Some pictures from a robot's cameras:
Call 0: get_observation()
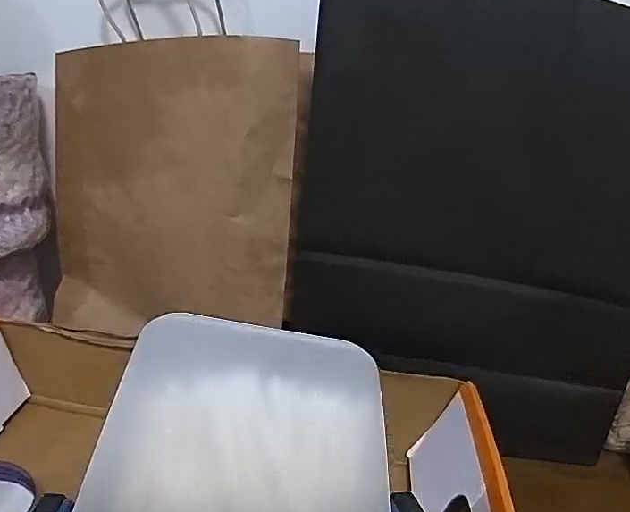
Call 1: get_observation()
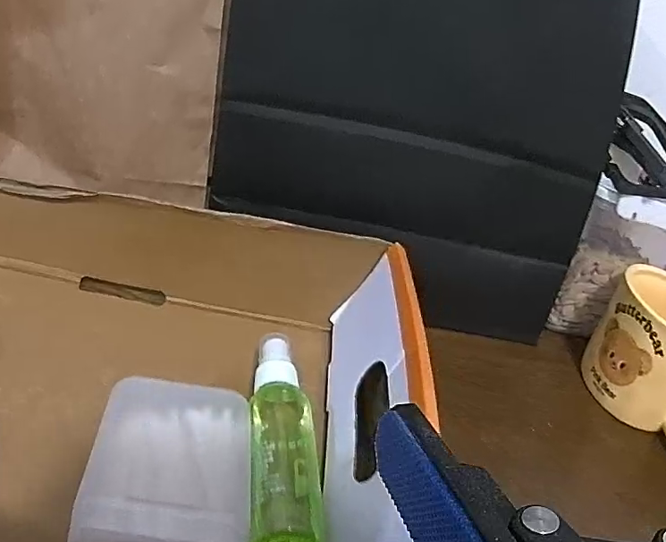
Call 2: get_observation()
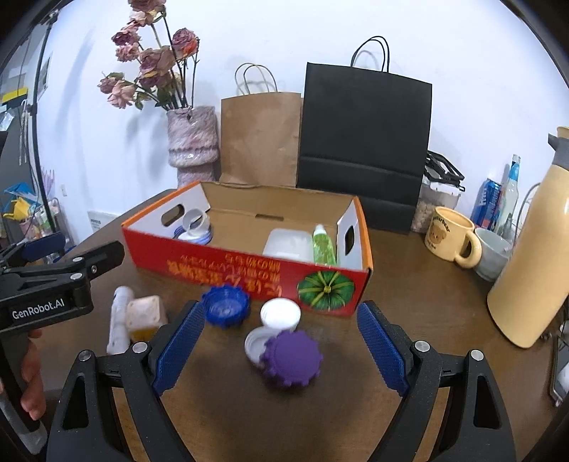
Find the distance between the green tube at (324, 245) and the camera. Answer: Approximately 30.3 centimetres.
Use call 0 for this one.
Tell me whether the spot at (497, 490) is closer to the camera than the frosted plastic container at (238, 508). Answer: No.
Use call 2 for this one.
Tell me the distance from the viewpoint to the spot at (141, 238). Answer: Approximately 24.1 centimetres.
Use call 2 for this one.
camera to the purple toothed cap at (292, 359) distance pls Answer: Approximately 15.7 centimetres.
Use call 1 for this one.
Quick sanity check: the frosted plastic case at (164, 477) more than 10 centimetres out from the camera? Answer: Yes.
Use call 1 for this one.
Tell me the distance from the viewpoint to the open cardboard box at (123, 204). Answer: Approximately 30.3 centimetres.
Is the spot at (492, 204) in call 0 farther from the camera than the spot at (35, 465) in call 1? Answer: Yes.
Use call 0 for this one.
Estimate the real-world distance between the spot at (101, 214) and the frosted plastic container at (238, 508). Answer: Approximately 36.0 centimetres.
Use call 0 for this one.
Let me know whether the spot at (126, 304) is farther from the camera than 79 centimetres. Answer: No.
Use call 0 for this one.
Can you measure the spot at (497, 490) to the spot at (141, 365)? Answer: Approximately 18.8 centimetres.
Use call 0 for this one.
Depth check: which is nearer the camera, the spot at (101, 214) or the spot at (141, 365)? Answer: The spot at (141, 365).
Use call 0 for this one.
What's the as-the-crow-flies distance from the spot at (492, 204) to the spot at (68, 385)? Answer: Approximately 30.7 centimetres.
